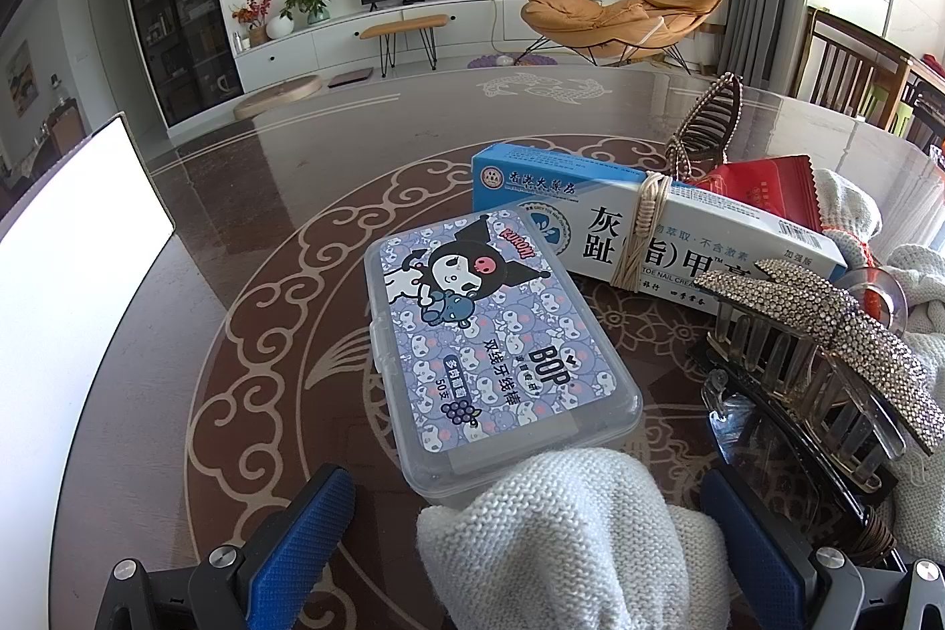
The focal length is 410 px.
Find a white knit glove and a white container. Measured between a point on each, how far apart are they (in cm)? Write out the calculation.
White knit glove: pixel (596, 588), depth: about 6.7 cm
White container: pixel (495, 362), depth: about 11.8 cm
Offset across the image: about 4.7 cm
Depth offset = 11.8 - 6.7 = 5.1 cm
Straight-line distance = sqrt(offset across the image^2 + depth offset^2) = sqrt(4.7^2 + 5.1^2) = 6.9 cm
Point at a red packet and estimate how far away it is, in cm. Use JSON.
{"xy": [778, 187], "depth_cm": 14.7}
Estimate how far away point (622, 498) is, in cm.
8.2
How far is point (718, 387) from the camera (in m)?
0.131
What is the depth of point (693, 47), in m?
2.022
